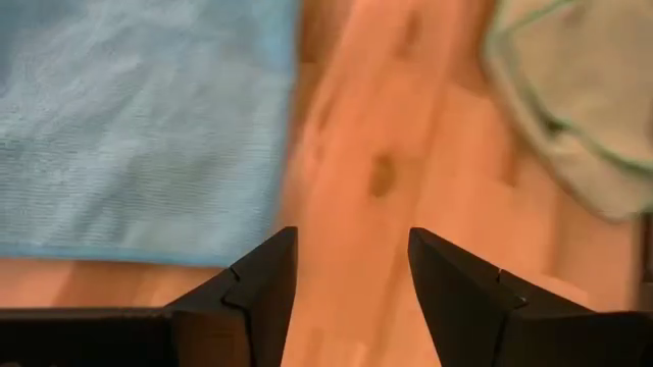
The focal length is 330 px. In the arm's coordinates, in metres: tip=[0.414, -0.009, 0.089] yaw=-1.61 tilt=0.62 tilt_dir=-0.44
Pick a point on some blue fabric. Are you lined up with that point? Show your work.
Blue fabric: pixel (146, 82)
Spot straight below the gripper: (300, 251)
Gap right in the picture ≈ -0.099 m
Gap up in the picture ≈ 0.102 m
Picture right, in the arm's axes = (cos(yaw), sin(yaw)) = (cos(-1.61), sin(-1.61)) = (-0.039, -0.999)
Picture up, in the arm's axes = (-sin(yaw), cos(yaw)) = (0.999, -0.039)
Move = gap right × picture right + gap up × picture up = -0.099 × (-0.039, -0.999) + 0.102 × (0.999, -0.039) = (0.106, 0.095) m
Goal = tip + move = (0.414, -0.009) + (0.106, 0.095) = (0.520, 0.086) m
Distance to move = √(0.106² + 0.095²) = 0.142 m
Lined up (within 0.02 m)? 0.142 ≥ 0.02, so no
